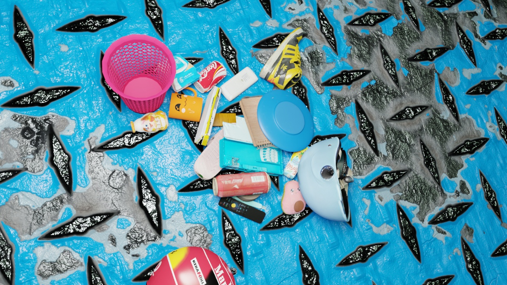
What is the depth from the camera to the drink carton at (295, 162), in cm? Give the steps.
Opposite edges: (306, 147), (290, 179)
True span parallel to the image plane ≈ 11.9 cm
Span in the image = √((306 − 290)² + (179 − 147)²) = 36 px
Focal length ≈ 360 px
Depth = focal length × true span ÷ span in the image = 360 × 11.9 ÷ 36 = 119.0 cm
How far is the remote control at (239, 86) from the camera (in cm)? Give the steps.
Opposite edges: (223, 95), (253, 72)
True span parallel to the image plane ≈ 13.0 cm
Span in the image = √((253 − 223)² + (95 − 72)²) = 38 px
Depth = focal length × true span ÷ span in the image = 360 × 13.0 ÷ 38 = 123.2 cm
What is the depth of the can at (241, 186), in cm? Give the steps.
Opposite edges: (212, 186), (270, 181)
True span parallel to the image plane ≈ 17.5 cm
Span in the image = √((270 − 212)² + (186 − 181)²) = 58 px
Depth = focal length × true span ÷ span in the image = 360 × 17.5 ÷ 58 = 108.6 cm
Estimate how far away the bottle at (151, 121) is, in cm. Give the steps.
Opposite edges: (131, 127), (167, 119)
True span parallel to the image plane ≈ 11.4 cm
Span in the image = √((167 − 131)² + (127 − 119)²) = 37 px
Depth = focal length × true span ÷ span in the image = 360 × 11.4 ÷ 37 = 110.9 cm
